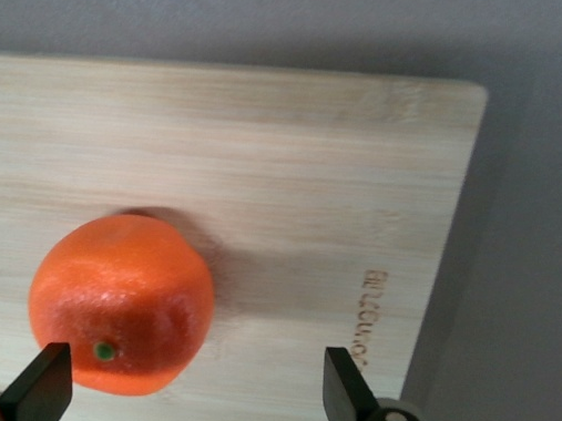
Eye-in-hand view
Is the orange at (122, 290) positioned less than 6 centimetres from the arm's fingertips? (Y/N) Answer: Y
